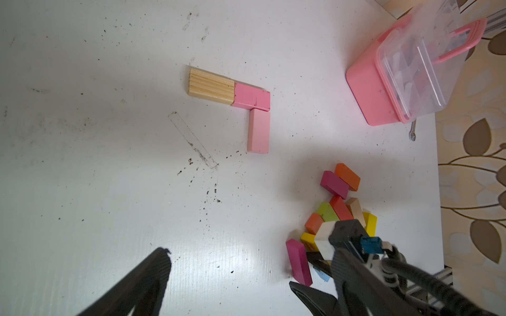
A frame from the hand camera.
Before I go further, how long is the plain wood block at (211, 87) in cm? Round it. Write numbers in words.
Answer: Six centimetres.
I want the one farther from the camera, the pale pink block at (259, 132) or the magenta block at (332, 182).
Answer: The magenta block.
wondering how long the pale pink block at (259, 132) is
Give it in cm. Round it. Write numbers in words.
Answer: Six centimetres.
